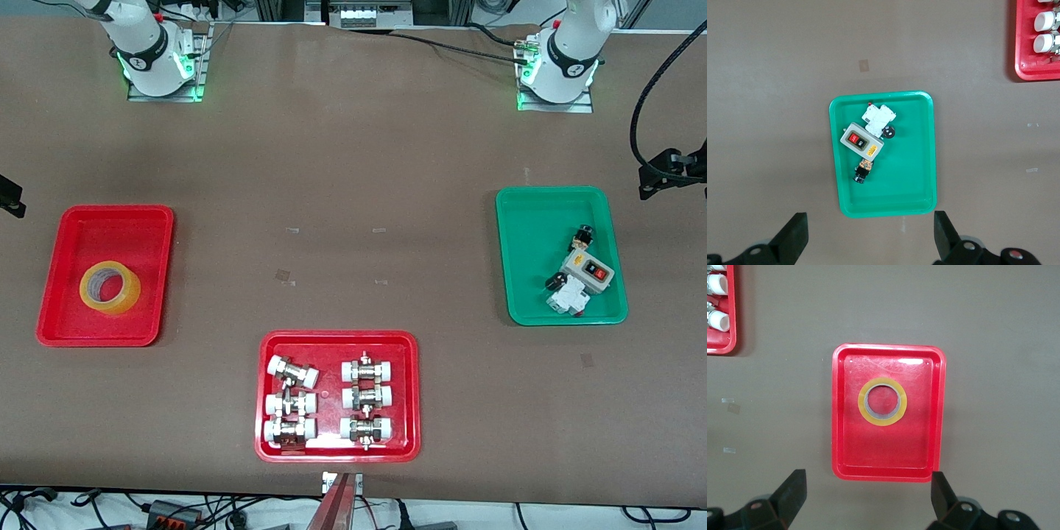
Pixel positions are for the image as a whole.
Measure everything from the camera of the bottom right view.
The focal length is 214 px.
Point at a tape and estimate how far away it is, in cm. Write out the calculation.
Location: (862, 403)
Endpoints: (857, 401), (906, 401)
Apparent span = 906 - 857 = 49 px
Real span ≈ 11.1 cm
Depth = focal length · real span / apparent span = 214 · 11.1 / 49 = 48.5 cm
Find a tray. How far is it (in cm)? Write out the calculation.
Location: (845, 450)
Endpoints: (885, 481), (889, 344)
Apparent span = √((889 - 885)² + (481 - 344)²) = 137 px
Real span ≈ 32.9 cm
Depth = focal length · real span / apparent span = 214 · 32.9 / 137 = 51.4 cm
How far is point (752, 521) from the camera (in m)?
0.095
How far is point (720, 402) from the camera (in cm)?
53.7
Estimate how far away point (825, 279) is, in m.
0.502
